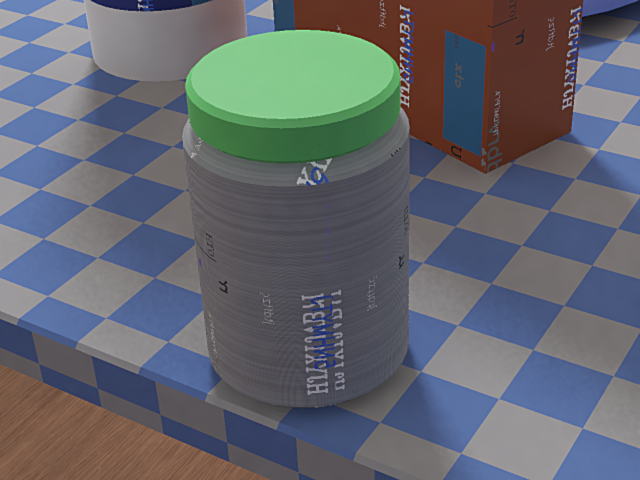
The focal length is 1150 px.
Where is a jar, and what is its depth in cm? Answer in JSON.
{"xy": [300, 214], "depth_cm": 34.5}
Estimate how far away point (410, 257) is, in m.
0.469
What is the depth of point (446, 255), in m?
0.469
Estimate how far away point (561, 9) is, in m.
0.505
